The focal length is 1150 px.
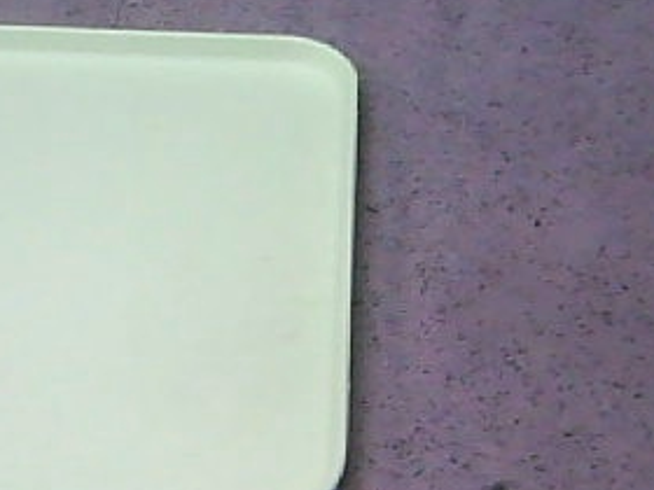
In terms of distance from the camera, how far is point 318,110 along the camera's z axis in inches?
19.26

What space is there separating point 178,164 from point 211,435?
0.137 metres

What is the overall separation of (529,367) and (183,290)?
124 mm

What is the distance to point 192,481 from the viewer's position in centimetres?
35.0

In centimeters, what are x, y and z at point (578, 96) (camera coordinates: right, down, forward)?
(10.7, -6.3, 50.4)

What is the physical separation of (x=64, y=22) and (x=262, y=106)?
11.7 cm

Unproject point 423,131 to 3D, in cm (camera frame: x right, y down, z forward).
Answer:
(4.0, -4.7, 48.4)

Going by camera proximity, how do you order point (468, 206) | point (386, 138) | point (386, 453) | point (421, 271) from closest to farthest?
point (386, 453), point (421, 271), point (468, 206), point (386, 138)

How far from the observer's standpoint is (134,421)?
366 mm

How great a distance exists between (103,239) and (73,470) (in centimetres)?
10.5

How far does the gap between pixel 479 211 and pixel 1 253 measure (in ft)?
0.598

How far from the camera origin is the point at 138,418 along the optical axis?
14.46 inches

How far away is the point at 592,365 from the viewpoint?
1.285ft

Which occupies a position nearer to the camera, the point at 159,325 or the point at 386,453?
the point at 386,453

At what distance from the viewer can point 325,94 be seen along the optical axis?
19.58 inches

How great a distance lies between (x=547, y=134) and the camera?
0.485m

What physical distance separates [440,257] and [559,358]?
0.200ft

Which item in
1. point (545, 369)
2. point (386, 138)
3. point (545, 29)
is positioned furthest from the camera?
point (545, 29)

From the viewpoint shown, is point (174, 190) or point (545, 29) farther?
point (545, 29)

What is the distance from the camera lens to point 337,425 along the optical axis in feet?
1.179

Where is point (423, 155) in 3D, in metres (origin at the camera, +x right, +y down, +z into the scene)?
(0.039, -0.036, 0.473)

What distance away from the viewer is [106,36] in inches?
20.14

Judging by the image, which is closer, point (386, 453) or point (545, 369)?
point (386, 453)
